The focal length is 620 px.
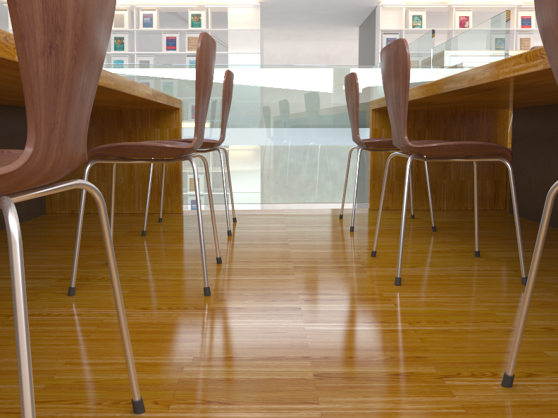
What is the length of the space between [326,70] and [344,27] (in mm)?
8237

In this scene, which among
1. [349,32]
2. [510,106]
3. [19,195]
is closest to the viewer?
[19,195]

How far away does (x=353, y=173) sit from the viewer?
11.6 ft

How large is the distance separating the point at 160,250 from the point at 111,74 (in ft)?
2.35

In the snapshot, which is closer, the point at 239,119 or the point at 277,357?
the point at 277,357

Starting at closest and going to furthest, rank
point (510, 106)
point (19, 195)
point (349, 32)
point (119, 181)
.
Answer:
point (19, 195) < point (510, 106) < point (119, 181) < point (349, 32)

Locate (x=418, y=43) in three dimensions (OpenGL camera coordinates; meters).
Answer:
(1.23, 1.46, -5.52)

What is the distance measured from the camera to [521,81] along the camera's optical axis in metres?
1.60

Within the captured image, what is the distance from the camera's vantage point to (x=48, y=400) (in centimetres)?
100

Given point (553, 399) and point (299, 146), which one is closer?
point (553, 399)

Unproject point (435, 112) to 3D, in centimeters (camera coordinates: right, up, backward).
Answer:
(86, 53, -345)

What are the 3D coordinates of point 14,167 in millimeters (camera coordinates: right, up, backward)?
(-254, 40, -594)

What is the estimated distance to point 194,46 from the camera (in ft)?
29.7

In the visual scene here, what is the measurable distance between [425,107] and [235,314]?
2.01 metres

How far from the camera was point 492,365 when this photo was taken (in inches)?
45.9

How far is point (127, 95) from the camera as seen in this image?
2.12 meters

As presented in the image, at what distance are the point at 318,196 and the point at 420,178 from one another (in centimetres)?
58

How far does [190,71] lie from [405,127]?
1.83 metres

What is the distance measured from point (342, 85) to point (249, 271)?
5.94 ft

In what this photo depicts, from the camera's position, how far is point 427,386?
107cm

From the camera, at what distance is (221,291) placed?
1694 millimetres

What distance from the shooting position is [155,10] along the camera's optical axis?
29.6ft
